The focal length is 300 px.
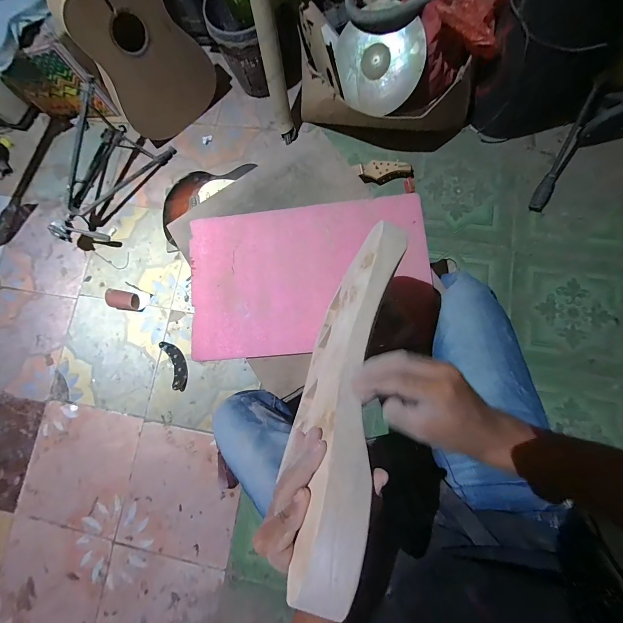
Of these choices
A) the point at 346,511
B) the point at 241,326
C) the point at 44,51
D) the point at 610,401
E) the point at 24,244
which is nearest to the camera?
the point at 346,511

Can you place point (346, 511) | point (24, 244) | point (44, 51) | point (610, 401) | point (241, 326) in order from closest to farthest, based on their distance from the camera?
point (346, 511)
point (241, 326)
point (610, 401)
point (44, 51)
point (24, 244)

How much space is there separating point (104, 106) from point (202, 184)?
53.4cm

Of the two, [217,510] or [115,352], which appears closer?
[217,510]

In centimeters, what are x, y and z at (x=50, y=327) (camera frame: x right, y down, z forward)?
(-100.8, 6.2, 114.2)

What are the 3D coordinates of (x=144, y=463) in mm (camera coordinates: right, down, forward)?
(-578, 525, 1024)

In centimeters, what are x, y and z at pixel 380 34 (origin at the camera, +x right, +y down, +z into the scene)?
(21.3, -85.2, 90.8)

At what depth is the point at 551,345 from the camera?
38.44 inches

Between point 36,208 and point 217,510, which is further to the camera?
point 36,208

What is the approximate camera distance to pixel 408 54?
35.06 inches

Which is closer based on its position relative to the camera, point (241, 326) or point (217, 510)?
point (241, 326)

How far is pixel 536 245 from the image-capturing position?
101.9 centimetres

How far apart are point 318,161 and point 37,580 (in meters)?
1.588

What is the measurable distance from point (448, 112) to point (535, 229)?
50.5 centimetres

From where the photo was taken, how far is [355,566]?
0.650 feet

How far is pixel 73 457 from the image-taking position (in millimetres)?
1031

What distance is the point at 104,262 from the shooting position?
1.168 meters

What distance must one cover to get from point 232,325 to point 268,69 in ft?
2.966

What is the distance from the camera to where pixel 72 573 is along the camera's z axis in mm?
983

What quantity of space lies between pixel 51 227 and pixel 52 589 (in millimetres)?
1214

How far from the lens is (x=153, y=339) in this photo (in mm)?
1097

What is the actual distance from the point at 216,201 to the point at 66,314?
870 millimetres

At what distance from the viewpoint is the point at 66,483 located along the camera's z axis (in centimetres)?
101.2
